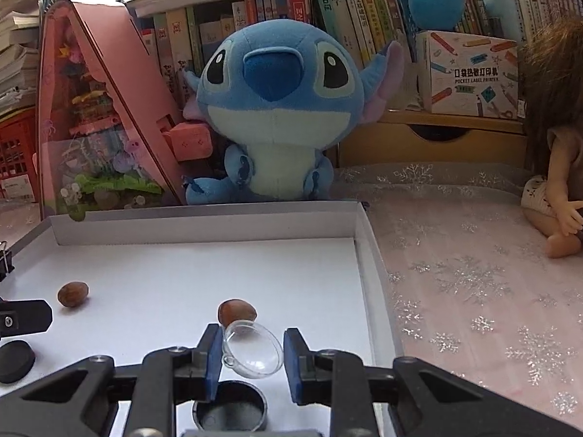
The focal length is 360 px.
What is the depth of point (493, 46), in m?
0.292
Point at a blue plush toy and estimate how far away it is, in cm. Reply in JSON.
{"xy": [282, 89], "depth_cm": 25.8}
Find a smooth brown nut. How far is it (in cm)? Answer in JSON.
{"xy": [233, 309], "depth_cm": 20.4}
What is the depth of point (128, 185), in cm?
33.6
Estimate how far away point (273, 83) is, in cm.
25.7
